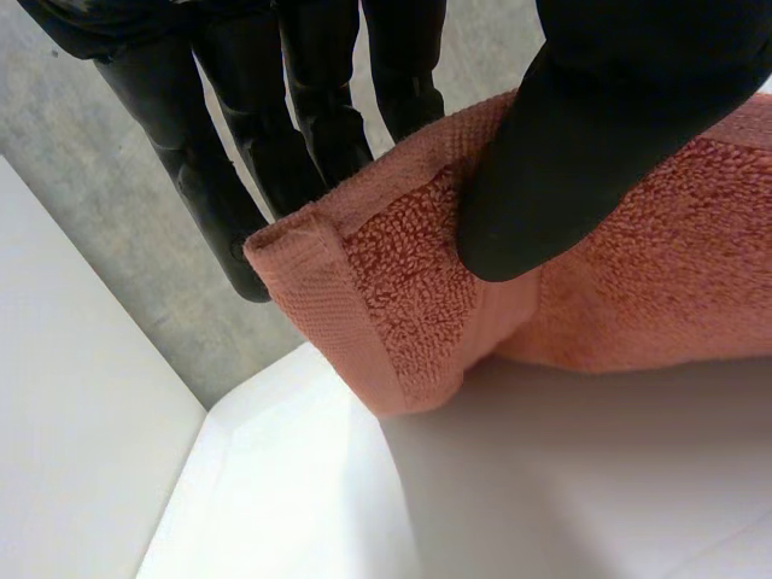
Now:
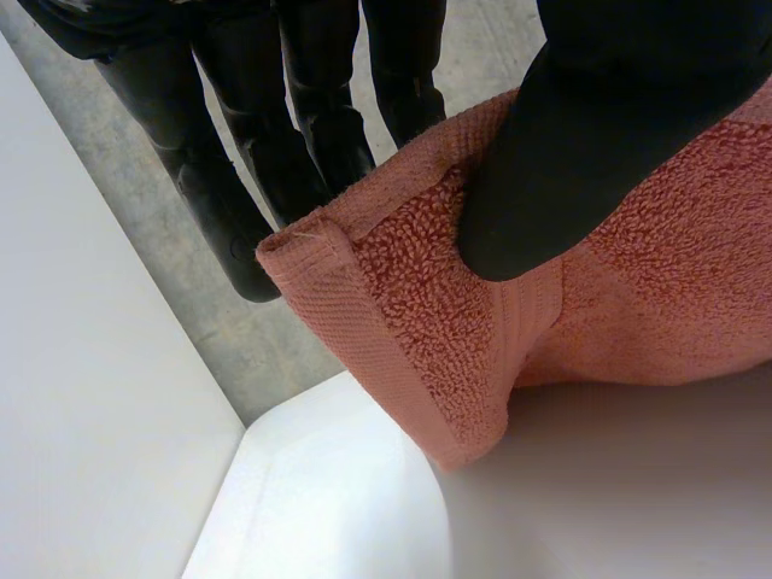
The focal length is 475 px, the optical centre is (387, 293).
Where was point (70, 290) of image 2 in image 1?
out of view
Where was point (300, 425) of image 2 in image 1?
[260, 401]
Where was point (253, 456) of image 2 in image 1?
[214, 437]
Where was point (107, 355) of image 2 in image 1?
[44, 347]
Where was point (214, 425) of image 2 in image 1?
[171, 410]
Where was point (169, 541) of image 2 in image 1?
[128, 527]
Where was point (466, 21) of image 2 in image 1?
out of view
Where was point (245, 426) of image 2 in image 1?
[206, 409]
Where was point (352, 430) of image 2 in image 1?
[309, 399]
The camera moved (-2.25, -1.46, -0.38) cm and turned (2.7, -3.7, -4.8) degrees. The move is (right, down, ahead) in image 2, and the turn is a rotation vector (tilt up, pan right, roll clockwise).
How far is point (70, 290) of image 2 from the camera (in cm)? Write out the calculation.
Same point in image 1: out of view, so can't triangulate
Depth by eye ≈ 46.0 cm
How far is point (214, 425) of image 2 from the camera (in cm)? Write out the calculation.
Same point in image 1: (171, 410)
Lens distortion: small
With the camera's turn undone = (171, 410) rotated by (-2.7, 3.7, 4.8) degrees = (195, 413)
Disparity in x = 195 − 214 = -19 px
Pixels from centre = 195 − 387 = -192 px
Depth = (focal length × move right − pixels from centre × move ahead) / disparity = (475 × (-2.25) − (-192) × (-0.38)) / (-19) = (-1068.75 − 72.96) / (-19) = -1141.71 / (-19) = 60.1 cm
